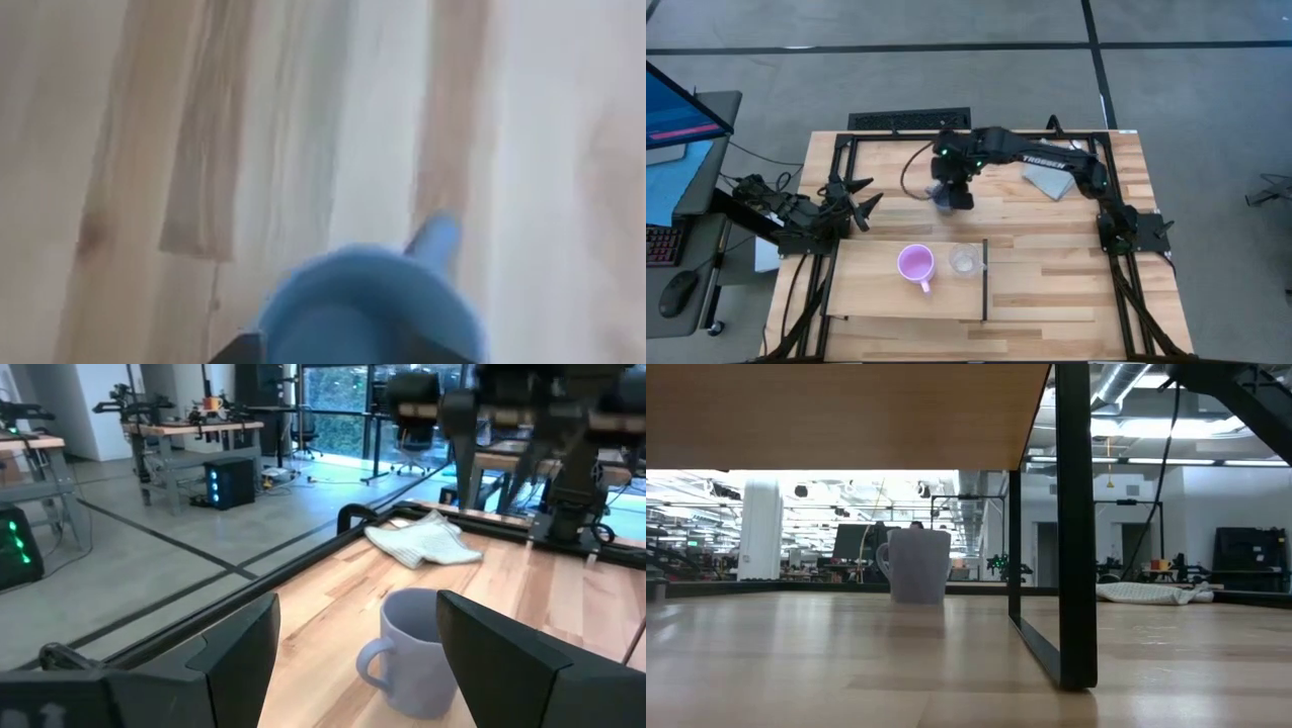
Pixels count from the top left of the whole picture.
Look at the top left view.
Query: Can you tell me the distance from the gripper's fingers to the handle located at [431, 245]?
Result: 136 mm
